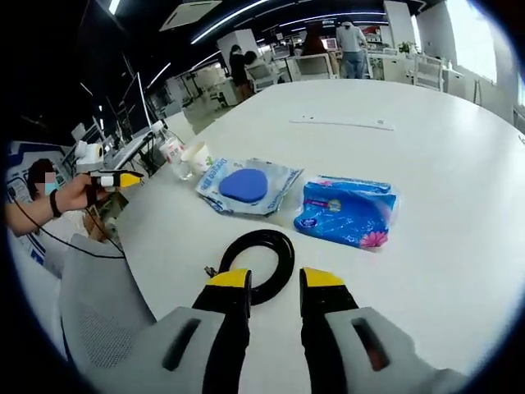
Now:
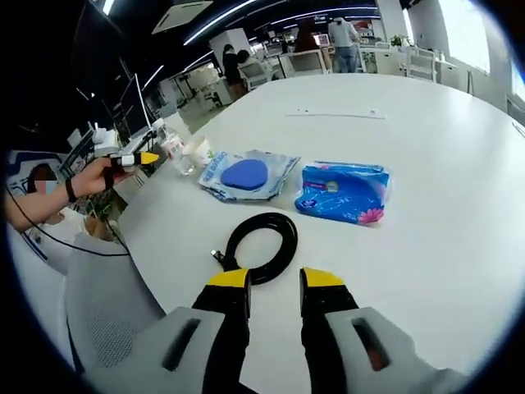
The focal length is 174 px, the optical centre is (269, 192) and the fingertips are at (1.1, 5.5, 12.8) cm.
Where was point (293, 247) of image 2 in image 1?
[289, 267]
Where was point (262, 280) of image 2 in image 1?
[258, 301]
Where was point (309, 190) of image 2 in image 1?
[310, 208]
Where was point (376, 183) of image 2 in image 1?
[382, 204]
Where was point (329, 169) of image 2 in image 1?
[332, 186]
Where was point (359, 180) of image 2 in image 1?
[364, 200]
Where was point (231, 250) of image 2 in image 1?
[225, 267]
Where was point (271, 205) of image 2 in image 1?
[268, 221]
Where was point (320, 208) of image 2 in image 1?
[320, 229]
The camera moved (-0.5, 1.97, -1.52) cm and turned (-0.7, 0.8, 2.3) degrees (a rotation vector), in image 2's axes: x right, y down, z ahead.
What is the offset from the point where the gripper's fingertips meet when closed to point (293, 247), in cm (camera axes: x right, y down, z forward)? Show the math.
Same point in image 1: (289, 267)
Lens distortion: too large to triangulate
Depth by eye ≈ 20.6 cm
Right of the camera ≈ 2.9 cm
Down from the camera ≈ 6.7 cm
From the fingertips = (right, down, depth) - fingertips = (2.9, 6.7, 20.6) - (1.1, 5.5, 12.8) = (1.8, 1.2, 7.8) cm
Between the fingers? no
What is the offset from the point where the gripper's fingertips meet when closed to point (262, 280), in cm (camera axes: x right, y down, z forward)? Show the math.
Same point in image 1: (258, 301)
Lens distortion: too large to triangulate
Depth by eye ≈ 18.7 cm
Right of the camera ≈ -0.8 cm
Down from the camera ≈ 10.4 cm
From the fingertips = (right, down, depth) - fingertips = (-0.8, 10.4, 18.7) - (1.1, 5.5, 12.8) = (-1.9, 4.9, 5.9) cm
Between the fingers? no
